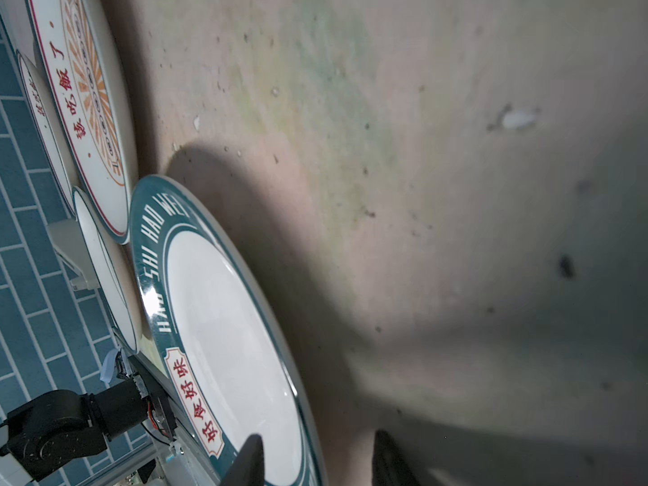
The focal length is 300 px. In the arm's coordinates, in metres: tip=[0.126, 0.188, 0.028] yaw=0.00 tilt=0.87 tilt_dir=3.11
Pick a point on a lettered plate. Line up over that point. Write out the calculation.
Lettered plate: pixel (217, 335)
Going straight down, the gripper lands at: (342, 420)
Error right in the image ~ -0.081 m
Error up in the image ~ -0.008 m, ignoring height (the point only appears above the landing spot because of the viewpoint)
Image right, in the arm's axes = (cos(yaw), sin(yaw)) = (cos(0.00), sin(0.00)) = (1.000, 0.000)
Image up, in the arm's axes = (-sin(yaw), cos(yaw)) = (0.000, 1.000)
Move = error right * image right + error up * image up = -0.081 * (1.000, 0.000) + (-0.008) * (0.000, 1.000) = (-0.081, -0.008) m
Goal = tip + move = (0.126, 0.188) + (-0.081, -0.008) = (0.045, 0.180) m
Distance to move = sqrt((-0.081)**2 + (-0.008)**2) = 0.081 m
Lined up before moving (within 0.02 m)? 0.081 >= 0.02, so no
